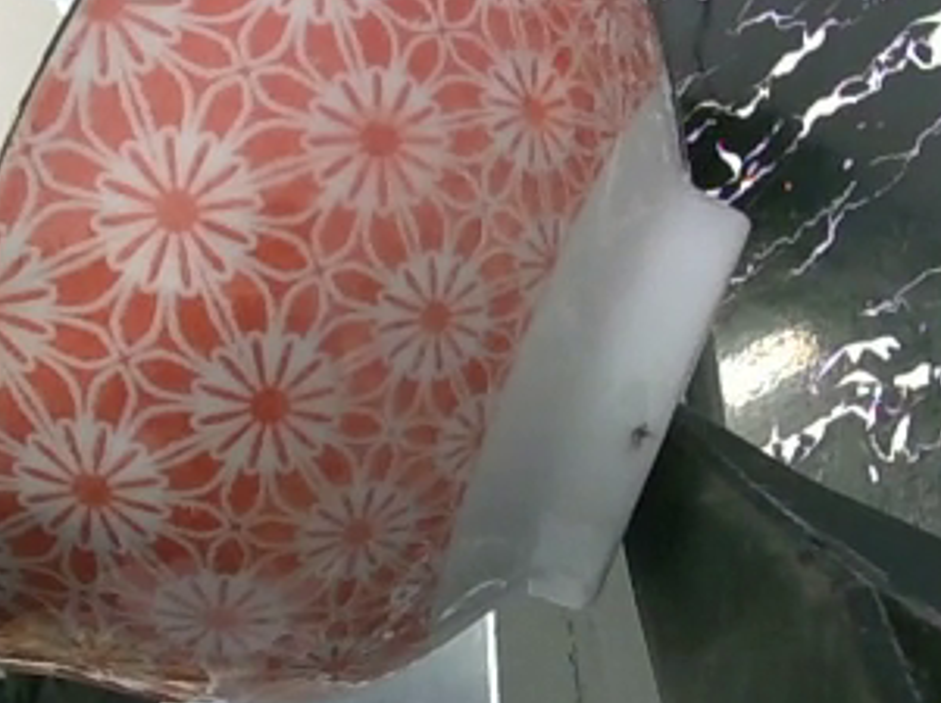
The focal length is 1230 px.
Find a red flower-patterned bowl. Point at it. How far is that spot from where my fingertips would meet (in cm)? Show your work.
Where the fingertips would meet: at (304, 404), depth ≈ 14.9 cm
Red flower-patterned bowl: at (351, 260), depth ≈ 10.3 cm
Ahead = object depth - fingertip depth = 10.3 - 14.9 = -4.6 cm
Right of the fingertips ≈ 0.5 cm
Down from the fingertips ≈ -1.8 cm
Total distance = sqrt(ahead^2 + right^2 + down^2) = sqrt((-4.6)^2 + 0.5^2 + (-1.8)^2) = 5.0 cm
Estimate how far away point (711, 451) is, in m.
0.116
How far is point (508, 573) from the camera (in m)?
0.123
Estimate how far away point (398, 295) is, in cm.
10.4
